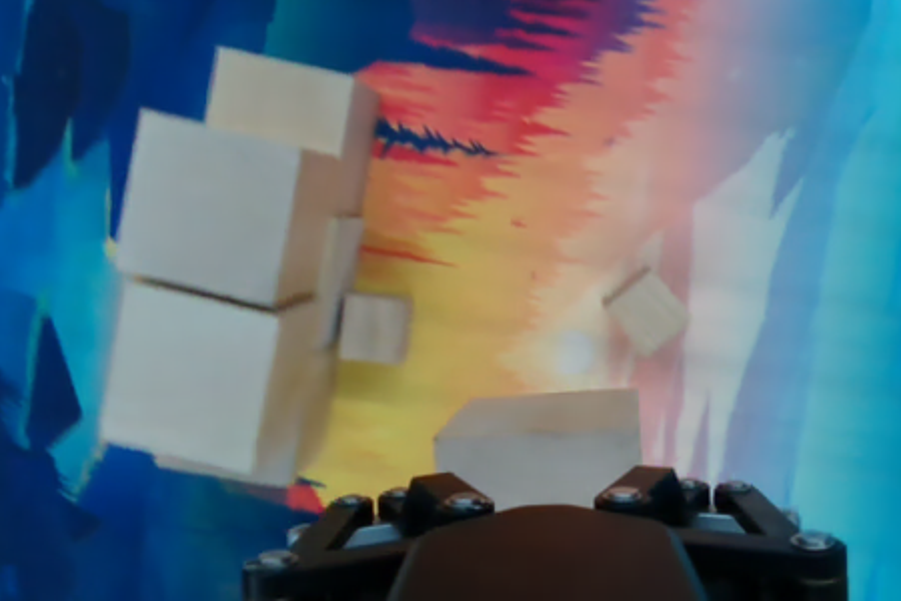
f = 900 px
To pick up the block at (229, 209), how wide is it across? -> My estimate is 7.6cm.
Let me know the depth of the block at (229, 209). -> Its depth is about 33.4cm.
